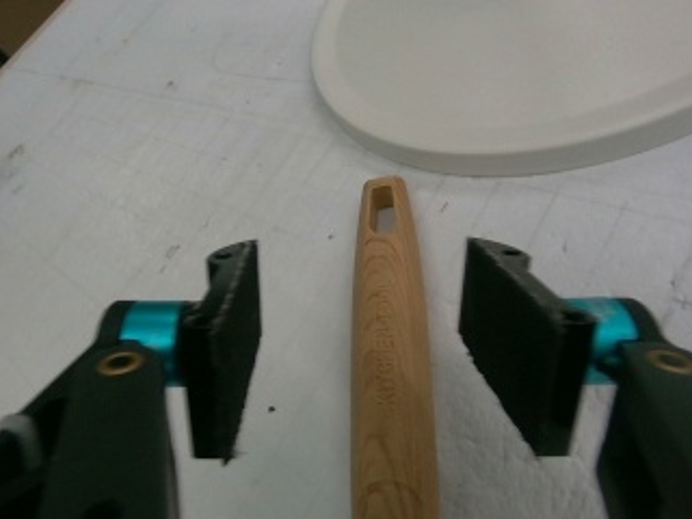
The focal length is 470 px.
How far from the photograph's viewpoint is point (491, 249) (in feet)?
0.307

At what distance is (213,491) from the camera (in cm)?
15.1

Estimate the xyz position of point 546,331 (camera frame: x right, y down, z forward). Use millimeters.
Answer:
(30, 11, 73)

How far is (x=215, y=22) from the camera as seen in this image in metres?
0.325

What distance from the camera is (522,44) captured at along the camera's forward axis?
17.9 cm

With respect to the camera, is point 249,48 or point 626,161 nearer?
point 626,161

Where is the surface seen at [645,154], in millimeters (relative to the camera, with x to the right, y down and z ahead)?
(94, -33, 154)

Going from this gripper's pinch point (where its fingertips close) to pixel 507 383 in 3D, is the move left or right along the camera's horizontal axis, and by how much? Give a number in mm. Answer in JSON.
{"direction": "right", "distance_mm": 28}

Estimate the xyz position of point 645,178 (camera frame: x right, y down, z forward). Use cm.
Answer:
(9.1, -2.5, 15.0)

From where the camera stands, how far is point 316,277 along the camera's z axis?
178mm

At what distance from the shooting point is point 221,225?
0.704ft

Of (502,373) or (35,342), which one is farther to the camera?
(35,342)

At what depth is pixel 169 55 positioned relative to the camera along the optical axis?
0.329 meters

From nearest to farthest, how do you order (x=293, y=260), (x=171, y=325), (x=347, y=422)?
(x=171, y=325), (x=347, y=422), (x=293, y=260)

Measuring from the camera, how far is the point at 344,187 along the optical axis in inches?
7.73

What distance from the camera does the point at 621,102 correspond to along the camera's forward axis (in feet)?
0.492

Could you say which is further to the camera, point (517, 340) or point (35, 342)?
point (35, 342)

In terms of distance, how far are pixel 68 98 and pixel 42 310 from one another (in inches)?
8.49

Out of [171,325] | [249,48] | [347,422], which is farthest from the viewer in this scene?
[249,48]

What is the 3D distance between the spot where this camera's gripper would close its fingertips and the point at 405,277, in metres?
0.039

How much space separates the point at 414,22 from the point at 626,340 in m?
0.182

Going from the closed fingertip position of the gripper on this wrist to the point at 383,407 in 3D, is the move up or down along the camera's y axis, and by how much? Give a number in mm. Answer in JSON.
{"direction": "down", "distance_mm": 33}

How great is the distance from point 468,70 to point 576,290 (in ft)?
0.311

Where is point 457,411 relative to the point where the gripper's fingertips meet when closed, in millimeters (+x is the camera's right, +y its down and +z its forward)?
(31, 37, 23)

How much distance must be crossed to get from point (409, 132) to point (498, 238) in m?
0.053

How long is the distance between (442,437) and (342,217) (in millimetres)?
91

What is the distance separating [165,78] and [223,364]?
0.973 feet
